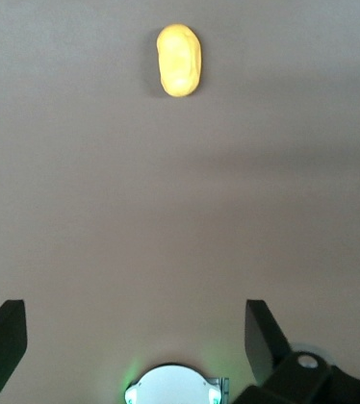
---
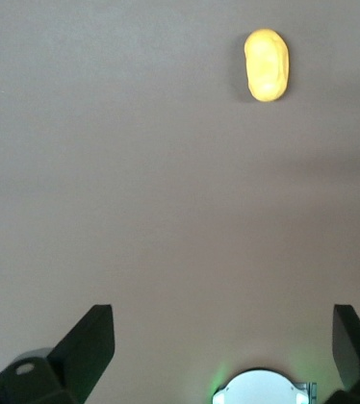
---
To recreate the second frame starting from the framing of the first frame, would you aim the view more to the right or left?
left
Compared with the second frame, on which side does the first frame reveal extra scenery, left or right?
right
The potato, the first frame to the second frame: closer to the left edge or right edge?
right edge
